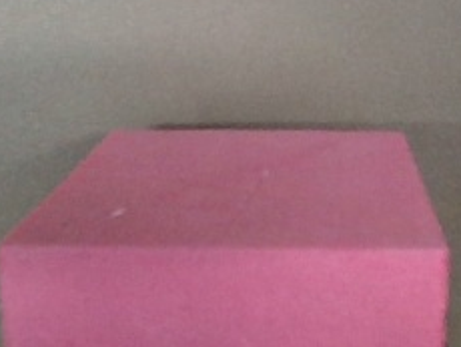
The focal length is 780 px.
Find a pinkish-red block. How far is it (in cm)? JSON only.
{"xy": [217, 289], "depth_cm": 10.2}
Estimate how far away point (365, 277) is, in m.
0.101
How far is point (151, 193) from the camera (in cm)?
12.2
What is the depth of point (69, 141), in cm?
16.8
